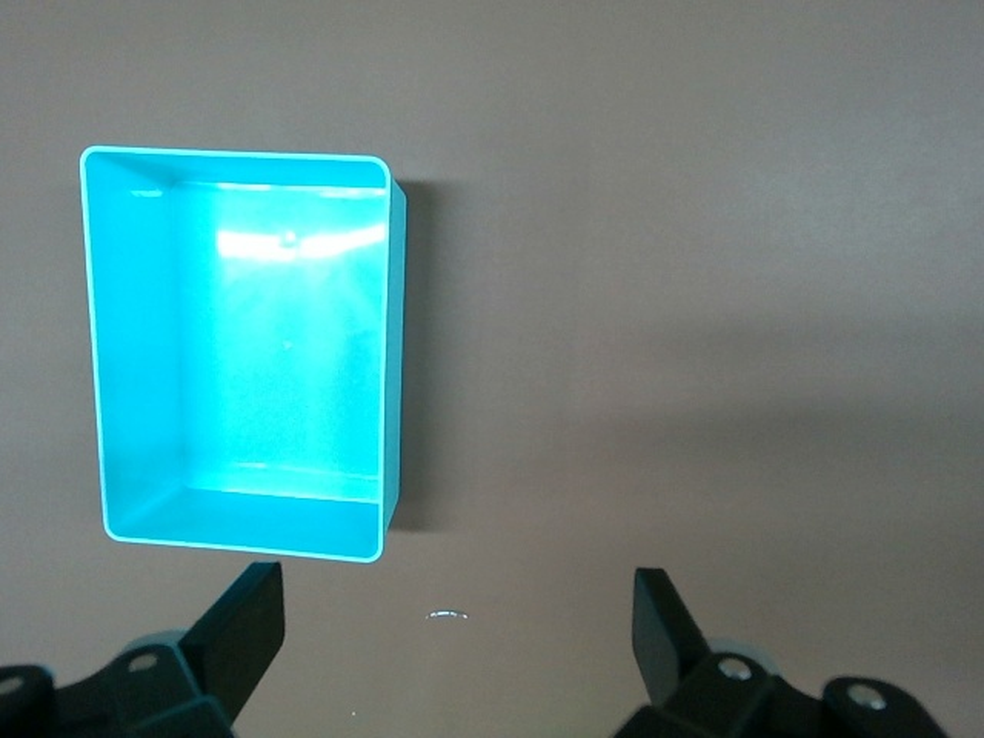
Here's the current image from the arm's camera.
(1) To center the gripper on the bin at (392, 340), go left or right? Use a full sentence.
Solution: Aligning the TCP with the bin at (392, 340) requires a shift to the left.
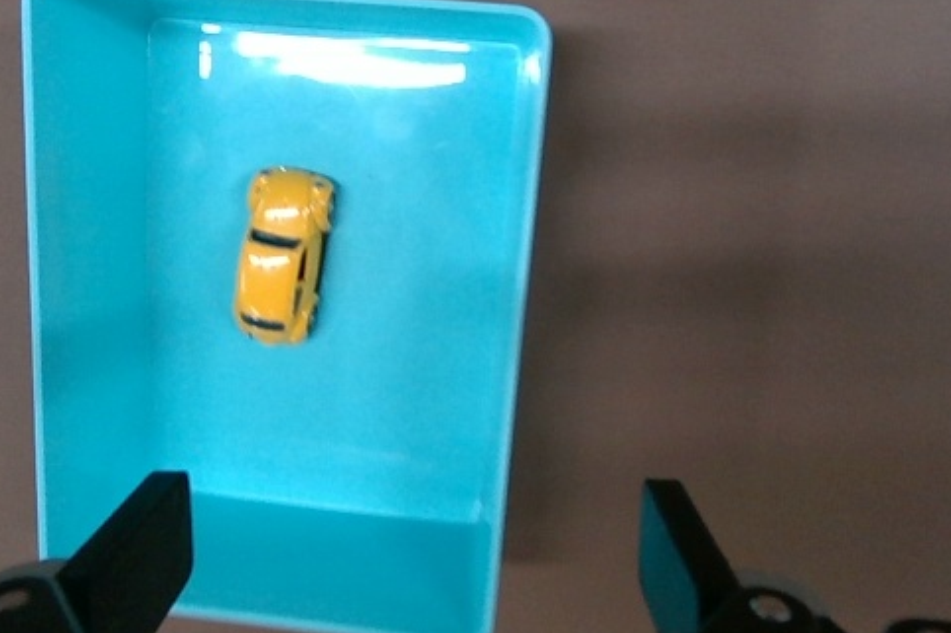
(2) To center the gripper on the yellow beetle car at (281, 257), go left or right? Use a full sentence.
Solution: Aligning the TCP with the yellow beetle car at (281, 257) requires a shift to the left.
